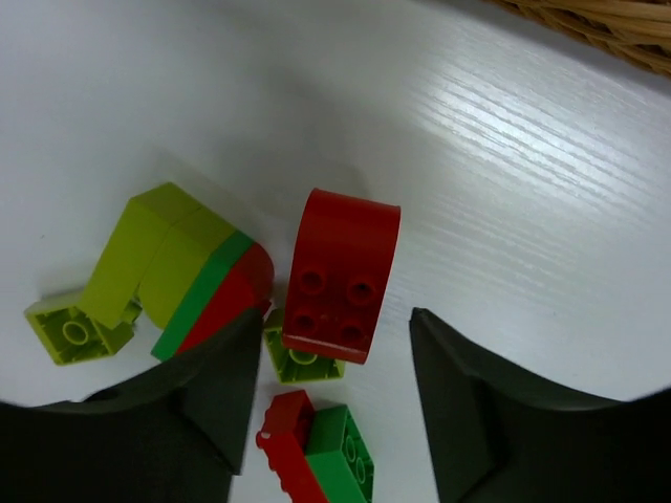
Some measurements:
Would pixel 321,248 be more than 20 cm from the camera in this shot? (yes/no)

no

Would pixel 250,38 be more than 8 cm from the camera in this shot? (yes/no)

yes

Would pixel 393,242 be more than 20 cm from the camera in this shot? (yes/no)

no

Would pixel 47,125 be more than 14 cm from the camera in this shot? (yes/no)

yes

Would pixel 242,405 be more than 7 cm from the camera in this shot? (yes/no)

yes

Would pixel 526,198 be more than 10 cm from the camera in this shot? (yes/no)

yes

